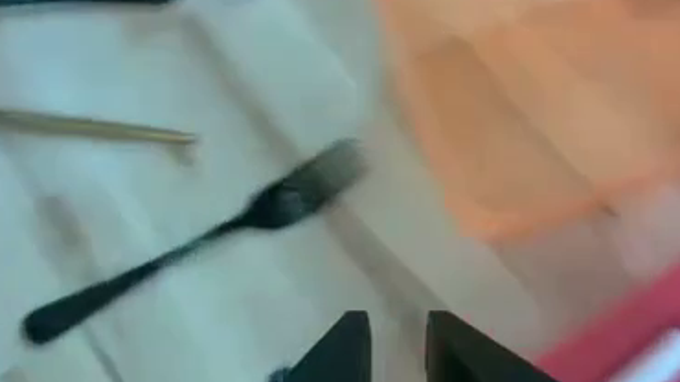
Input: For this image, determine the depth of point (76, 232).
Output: 0.293m
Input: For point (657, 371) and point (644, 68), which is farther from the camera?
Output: point (644, 68)
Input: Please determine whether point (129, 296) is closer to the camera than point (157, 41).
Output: yes
